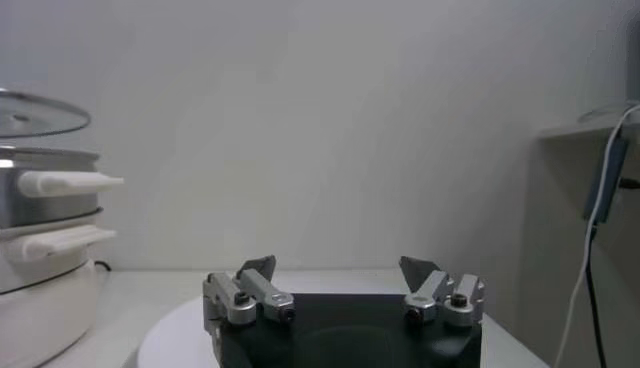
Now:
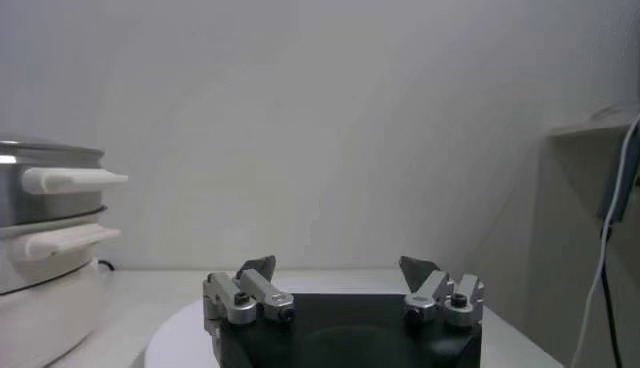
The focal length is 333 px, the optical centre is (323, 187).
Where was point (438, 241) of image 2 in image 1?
[430, 241]
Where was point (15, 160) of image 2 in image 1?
[12, 164]
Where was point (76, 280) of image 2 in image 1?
[72, 280]
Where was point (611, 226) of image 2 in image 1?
[595, 227]
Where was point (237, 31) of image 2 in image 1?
[232, 35]
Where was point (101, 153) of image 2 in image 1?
[96, 156]
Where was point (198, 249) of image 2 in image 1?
[193, 250]
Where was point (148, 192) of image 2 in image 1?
[144, 194]
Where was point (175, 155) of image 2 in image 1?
[171, 157]
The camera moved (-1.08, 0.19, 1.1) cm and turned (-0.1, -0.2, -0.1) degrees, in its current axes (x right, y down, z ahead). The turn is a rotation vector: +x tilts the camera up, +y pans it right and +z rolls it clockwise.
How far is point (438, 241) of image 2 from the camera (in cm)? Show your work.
In image 1: (430, 241)
Lens distortion: small
Corrected for the turn = (430, 241) rotated by (0.1, 0.2, 0.1) degrees = (431, 241)
Disparity in x = 431 - 438 = -7 px, too small to triangulate
Estimated depth: about 71.0 cm
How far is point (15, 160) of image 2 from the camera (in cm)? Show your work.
In image 1: (12, 164)
Lens distortion: small
Corrected for the turn = (12, 164) rotated by (0.1, 0.2, 0.1) degrees = (14, 163)
Disparity in y = 163 - 160 = 3 px, too small to triangulate
Estimated depth: about 28.4 cm
